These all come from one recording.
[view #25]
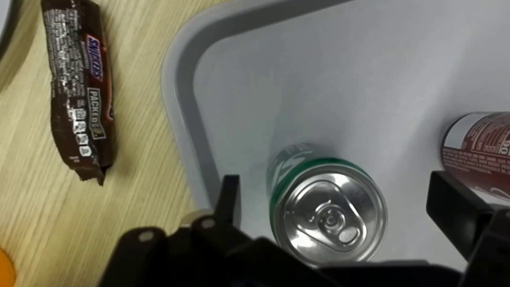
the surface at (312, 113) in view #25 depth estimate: 11 in
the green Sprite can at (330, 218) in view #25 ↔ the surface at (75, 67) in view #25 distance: 8 in
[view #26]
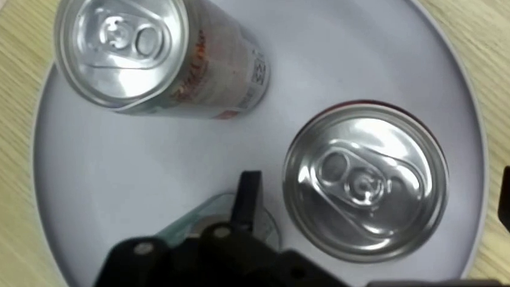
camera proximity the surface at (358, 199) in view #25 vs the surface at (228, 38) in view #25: the surface at (358, 199) in view #25
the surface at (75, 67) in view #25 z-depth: 10 in
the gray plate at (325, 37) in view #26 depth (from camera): 10 in
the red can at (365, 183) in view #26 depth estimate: 6 in
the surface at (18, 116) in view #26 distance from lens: 12 in
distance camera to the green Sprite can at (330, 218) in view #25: 7 in
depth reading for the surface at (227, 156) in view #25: 11 in
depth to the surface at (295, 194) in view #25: 7 in
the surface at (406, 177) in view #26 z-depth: 6 in
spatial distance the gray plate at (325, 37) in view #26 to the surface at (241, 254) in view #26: 7 in
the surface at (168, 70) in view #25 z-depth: 10 in
